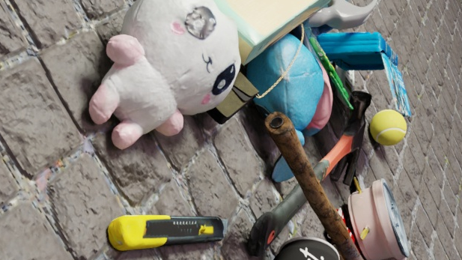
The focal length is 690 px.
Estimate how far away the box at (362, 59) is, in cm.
103.4
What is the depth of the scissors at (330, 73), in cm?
90.1
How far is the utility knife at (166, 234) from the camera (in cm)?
63.9
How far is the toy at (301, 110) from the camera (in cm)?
89.8
